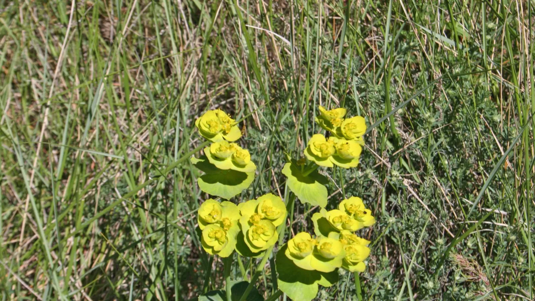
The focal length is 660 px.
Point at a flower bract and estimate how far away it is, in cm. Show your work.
Location: (262, 221)
Edge pixels: (252, 251), (270, 193)
Apparent size = sqrt((270 - 252)^2 + (251 - 193)^2) = 61 px
Actual size ≈ 2.8 cm
Depth = focal length * actual size / apparent size = 660 * 2.8 / 61 = 30.3 cm
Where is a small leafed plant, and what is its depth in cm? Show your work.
Location: (272, 210)
Edge pixels: (196, 120), (356, 276)
Apparent size = sqrt((356 - 196)^2 + (276 - 120)^2) = 223 px
Actual size ≈ 10.6 cm
Depth = focal length * actual size / apparent size = 660 * 10.6 / 223 = 31.4 cm
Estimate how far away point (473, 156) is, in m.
0.428
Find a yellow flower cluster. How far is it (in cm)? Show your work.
Location: (240, 220)
Edge pixels: (203, 231), (285, 215)
Apparent size = sqrt((285 - 203)^2 + (231 - 215)^2) = 84 px
Actual size ≈ 3.9 cm
Depth = focal length * actual size / apparent size = 660 * 3.9 / 84 = 30.6 cm
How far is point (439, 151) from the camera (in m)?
0.421
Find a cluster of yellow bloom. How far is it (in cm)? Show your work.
Location: (333, 239)
Edge pixels: (296, 265), (370, 215)
Apparent size = sqrt((370 - 296)^2 + (265 - 215)^2) = 89 px
Actual size ≈ 4.1 cm
Depth = focal length * actual size / apparent size = 660 * 4.1 / 89 = 30.4 cm
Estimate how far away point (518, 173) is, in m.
0.416
